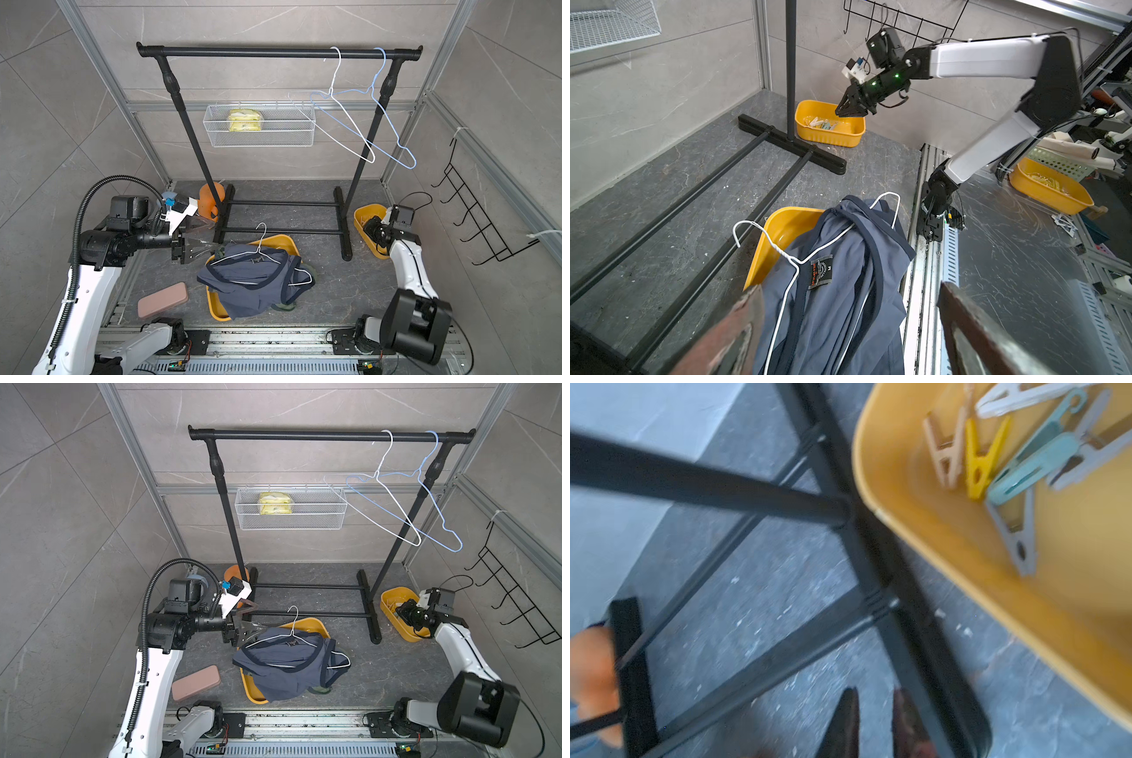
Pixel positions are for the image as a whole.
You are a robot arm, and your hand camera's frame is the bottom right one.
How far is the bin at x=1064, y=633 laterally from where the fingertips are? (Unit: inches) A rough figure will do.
Estimate: 4 in to the right.
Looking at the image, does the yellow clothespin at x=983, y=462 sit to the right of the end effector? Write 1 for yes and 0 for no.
1
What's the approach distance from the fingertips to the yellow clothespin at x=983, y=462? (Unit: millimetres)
Around 144 mm forward.
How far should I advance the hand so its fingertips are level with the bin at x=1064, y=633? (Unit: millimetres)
Looks like 59 mm.
